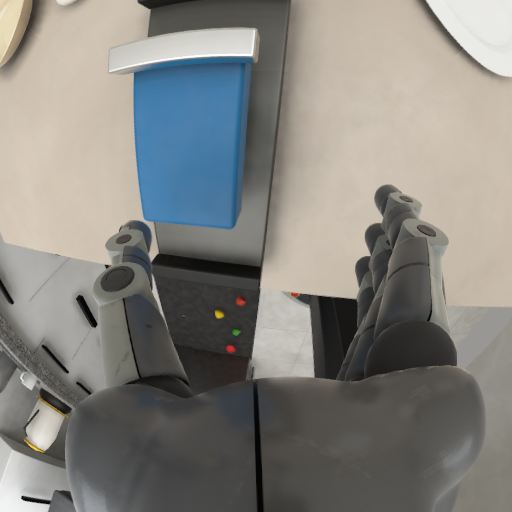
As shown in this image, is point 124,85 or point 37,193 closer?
point 124,85

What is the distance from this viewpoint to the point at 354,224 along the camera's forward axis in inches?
12.39

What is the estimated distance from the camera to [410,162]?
0.824ft

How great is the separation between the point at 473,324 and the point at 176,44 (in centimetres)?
258.5

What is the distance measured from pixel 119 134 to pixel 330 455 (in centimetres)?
37.7

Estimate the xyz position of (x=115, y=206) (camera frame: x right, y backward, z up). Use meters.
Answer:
(-0.232, -0.336, 0.082)

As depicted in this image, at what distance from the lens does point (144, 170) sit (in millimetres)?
193

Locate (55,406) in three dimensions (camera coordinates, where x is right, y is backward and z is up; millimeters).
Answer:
(-1443, -1003, -1083)

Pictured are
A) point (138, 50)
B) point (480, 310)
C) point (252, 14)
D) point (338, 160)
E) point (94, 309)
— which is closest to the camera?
point (138, 50)

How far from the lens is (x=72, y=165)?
0.970 feet

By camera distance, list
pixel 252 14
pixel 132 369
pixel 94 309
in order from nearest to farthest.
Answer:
pixel 132 369
pixel 252 14
pixel 94 309

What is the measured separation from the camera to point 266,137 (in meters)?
0.231

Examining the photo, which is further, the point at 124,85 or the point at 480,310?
the point at 480,310

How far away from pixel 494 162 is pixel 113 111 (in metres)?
0.584

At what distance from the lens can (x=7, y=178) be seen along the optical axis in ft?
1.018

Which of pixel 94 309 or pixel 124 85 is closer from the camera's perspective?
pixel 124 85

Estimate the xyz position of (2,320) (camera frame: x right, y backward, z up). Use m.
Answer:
(-0.991, -0.508, -0.252)

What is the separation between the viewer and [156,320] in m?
0.086

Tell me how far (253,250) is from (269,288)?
0.108 m

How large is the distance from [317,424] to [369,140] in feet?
1.008

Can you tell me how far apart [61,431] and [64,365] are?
1.774 metres

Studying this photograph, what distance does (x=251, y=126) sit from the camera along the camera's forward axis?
0.740ft

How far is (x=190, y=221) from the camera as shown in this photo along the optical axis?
0.220m
